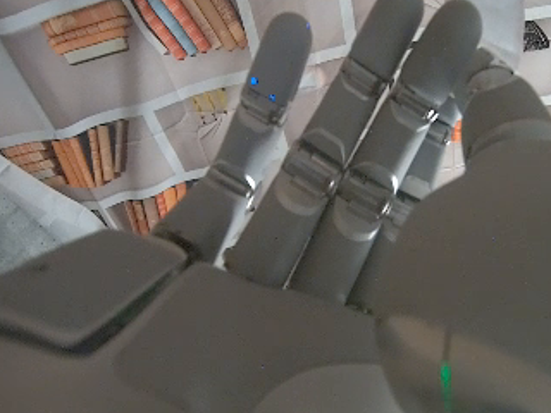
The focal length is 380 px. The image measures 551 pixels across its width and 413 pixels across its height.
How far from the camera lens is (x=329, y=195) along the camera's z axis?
0.377 feet

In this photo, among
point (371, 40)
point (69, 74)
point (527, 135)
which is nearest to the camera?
point (527, 135)

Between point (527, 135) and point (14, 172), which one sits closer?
point (527, 135)

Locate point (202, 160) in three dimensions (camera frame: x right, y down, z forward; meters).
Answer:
(-0.126, -0.078, 0.747)

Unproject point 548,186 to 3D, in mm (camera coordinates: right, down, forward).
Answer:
(43, -3, 53)

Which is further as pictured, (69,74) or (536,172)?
(69,74)

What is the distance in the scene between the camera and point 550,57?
555 millimetres

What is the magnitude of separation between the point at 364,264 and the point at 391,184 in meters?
0.02

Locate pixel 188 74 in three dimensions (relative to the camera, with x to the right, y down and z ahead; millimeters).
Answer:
(-132, -196, 657)

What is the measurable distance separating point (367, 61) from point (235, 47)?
0.56 meters

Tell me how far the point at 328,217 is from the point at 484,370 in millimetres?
74

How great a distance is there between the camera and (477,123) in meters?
0.09

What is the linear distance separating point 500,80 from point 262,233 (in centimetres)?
7.8

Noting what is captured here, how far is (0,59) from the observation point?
0.67 m

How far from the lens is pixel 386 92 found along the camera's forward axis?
0.374 ft

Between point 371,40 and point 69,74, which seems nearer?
point 371,40

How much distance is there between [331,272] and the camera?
113mm

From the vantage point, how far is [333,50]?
60.3 cm

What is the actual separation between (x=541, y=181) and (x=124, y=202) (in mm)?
822

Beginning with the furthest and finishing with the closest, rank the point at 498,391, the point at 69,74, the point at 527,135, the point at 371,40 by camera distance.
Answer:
the point at 69,74 > the point at 371,40 > the point at 527,135 > the point at 498,391

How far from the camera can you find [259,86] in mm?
118

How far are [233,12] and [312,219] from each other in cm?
56.0

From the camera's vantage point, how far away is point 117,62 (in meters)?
0.66
